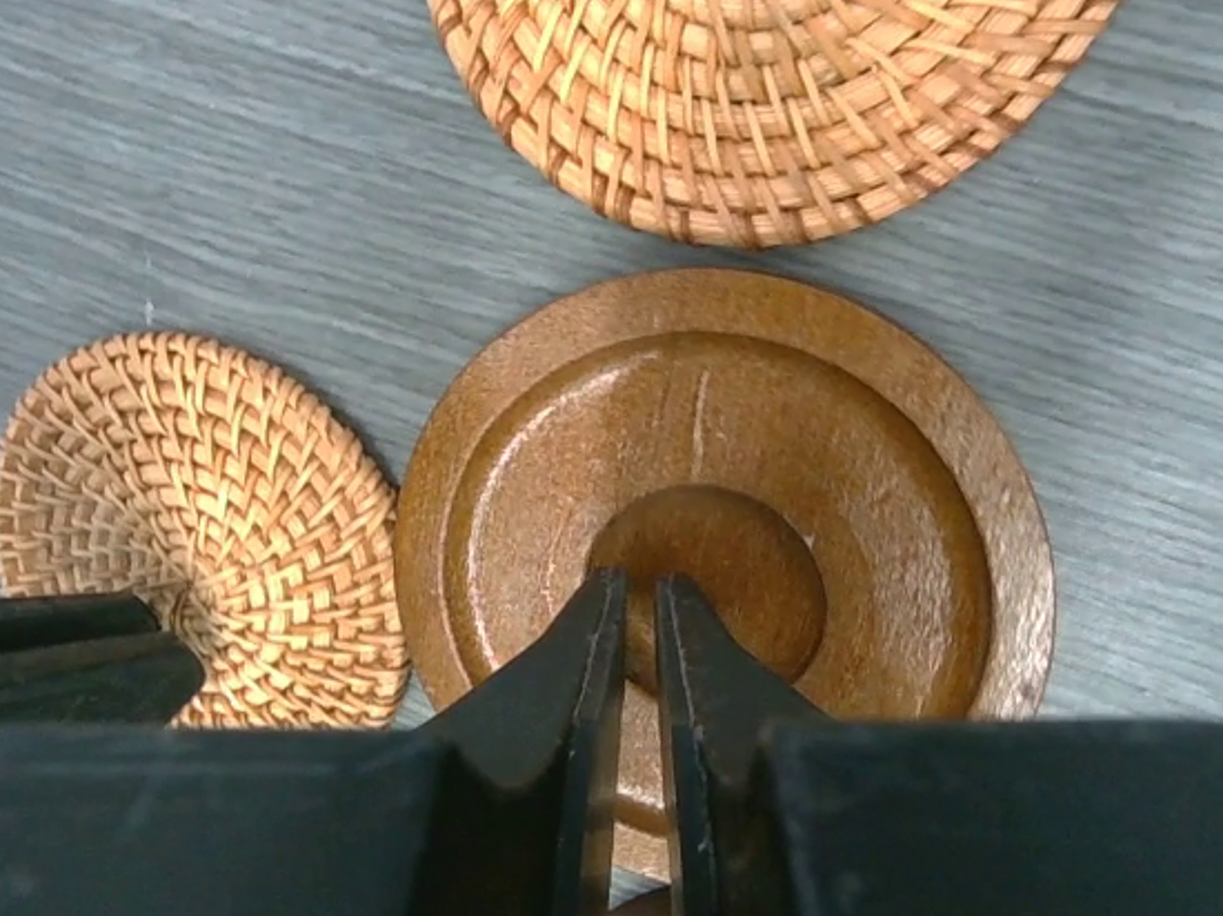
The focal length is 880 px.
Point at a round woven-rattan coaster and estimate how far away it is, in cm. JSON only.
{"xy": [170, 472], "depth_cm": 16.7}
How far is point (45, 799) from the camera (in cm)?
3.2
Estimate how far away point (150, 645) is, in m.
0.161
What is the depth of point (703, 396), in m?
0.136
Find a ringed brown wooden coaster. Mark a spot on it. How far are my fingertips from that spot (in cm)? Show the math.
Where the fingertips would meet: pixel (637, 588), depth ≈ 14.9 cm
Ringed brown wooden coaster: pixel (739, 430), depth ≈ 13.6 cm
Ahead = object depth - fingertip depth = 13.6 - 14.9 = -1.3 cm
Right of the fingertips ≈ 1.6 cm
Down from the fingertips ≈ -2.6 cm
Total distance = √(ahead² + right² + down²) = √((-1.3)² + 1.6² + (-2.6)²) = 3.3 cm
